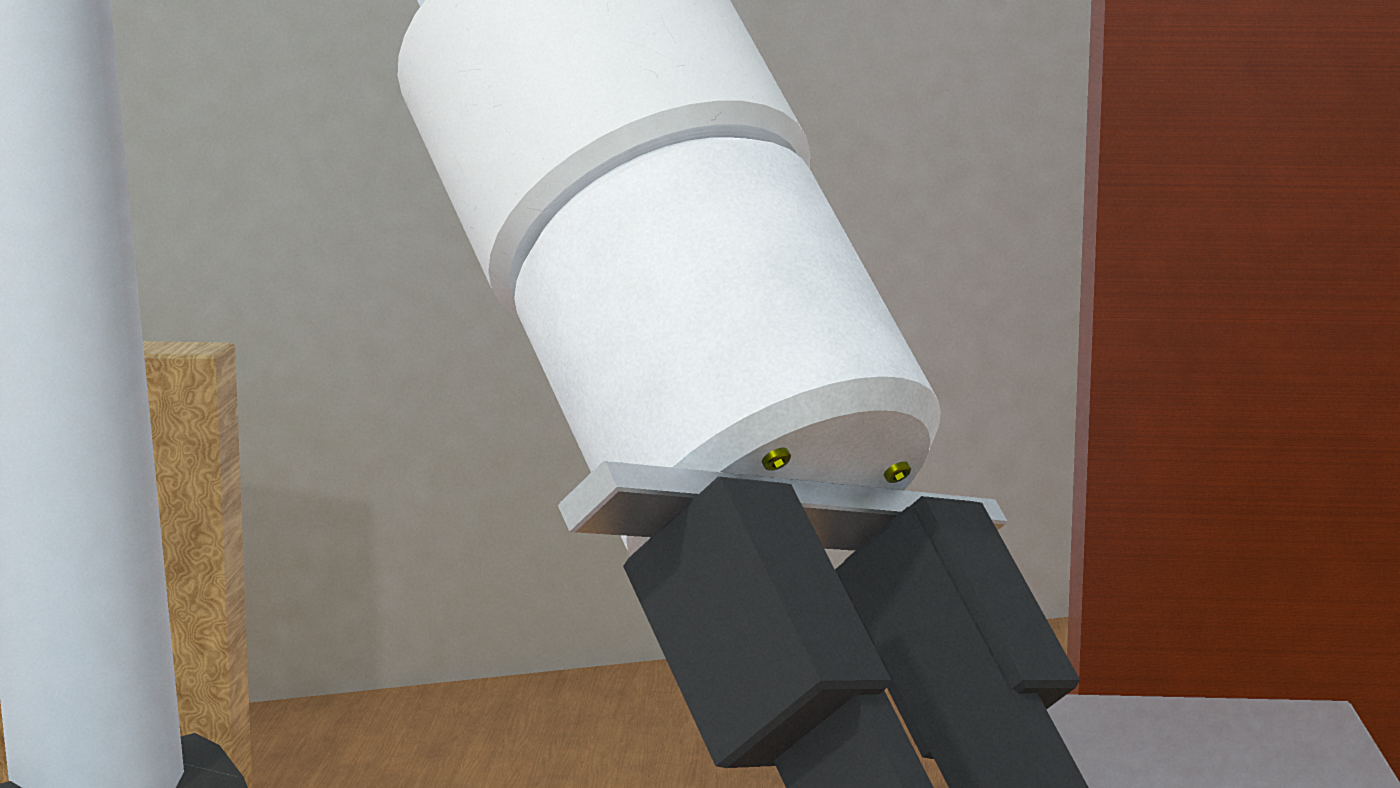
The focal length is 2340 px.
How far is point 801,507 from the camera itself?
38.7cm

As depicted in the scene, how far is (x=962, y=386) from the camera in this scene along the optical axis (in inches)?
136.31

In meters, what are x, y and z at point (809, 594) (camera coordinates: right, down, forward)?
(0.017, 0.032, 0.372)

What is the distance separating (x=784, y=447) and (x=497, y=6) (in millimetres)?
102

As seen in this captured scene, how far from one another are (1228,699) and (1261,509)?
2.878 ft

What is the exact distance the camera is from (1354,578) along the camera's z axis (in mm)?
2575

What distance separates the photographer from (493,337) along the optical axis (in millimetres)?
3213

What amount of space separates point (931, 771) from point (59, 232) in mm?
2478

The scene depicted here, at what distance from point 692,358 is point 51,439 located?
0.247 metres

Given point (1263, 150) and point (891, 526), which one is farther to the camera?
point (1263, 150)

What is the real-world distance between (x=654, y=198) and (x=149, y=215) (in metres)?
2.722

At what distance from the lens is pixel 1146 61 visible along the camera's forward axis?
247.4 centimetres

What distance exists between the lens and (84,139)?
1.902 ft

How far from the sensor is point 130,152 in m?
3.007

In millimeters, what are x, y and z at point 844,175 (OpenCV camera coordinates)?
(206, -312, 3335)

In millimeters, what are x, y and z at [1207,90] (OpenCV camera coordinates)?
(538, -322, 2476)

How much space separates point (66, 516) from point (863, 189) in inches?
110.63

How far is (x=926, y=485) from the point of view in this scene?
3475 mm

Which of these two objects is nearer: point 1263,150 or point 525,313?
point 525,313

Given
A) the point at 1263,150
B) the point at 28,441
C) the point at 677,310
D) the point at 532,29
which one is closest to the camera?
the point at 677,310

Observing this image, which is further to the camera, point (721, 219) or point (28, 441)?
point (28, 441)

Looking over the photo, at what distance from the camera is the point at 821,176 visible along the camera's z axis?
332.4cm

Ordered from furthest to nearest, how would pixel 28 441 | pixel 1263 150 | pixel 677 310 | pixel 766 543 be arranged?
pixel 1263 150
pixel 28 441
pixel 677 310
pixel 766 543
